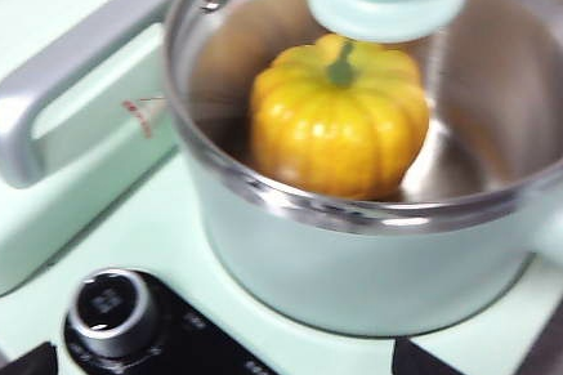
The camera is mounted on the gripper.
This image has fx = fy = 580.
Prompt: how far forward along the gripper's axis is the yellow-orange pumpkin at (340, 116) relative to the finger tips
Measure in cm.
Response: That'd be 13.6cm.

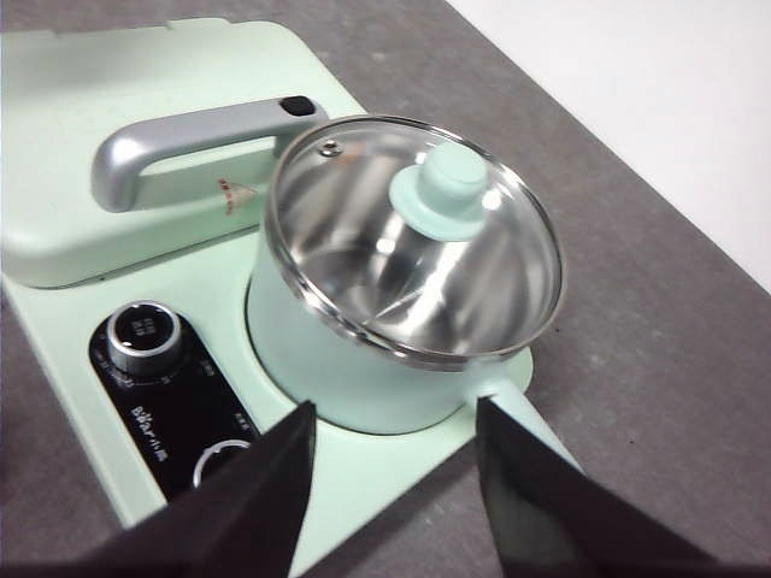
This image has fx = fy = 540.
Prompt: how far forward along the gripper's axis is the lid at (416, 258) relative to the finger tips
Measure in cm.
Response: That'd be 16.4cm.

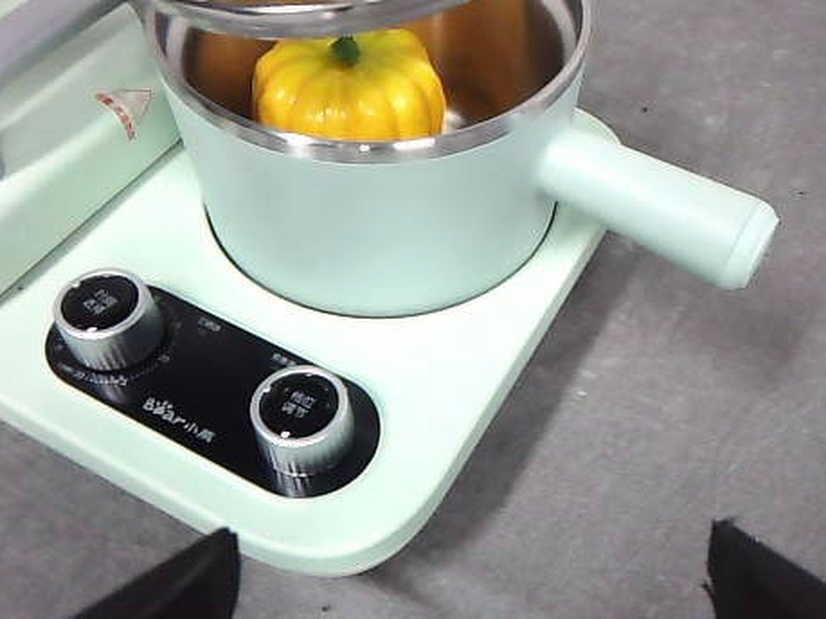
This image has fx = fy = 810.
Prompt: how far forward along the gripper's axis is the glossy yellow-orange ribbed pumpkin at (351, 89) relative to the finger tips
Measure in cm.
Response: That'd be 23.5cm.

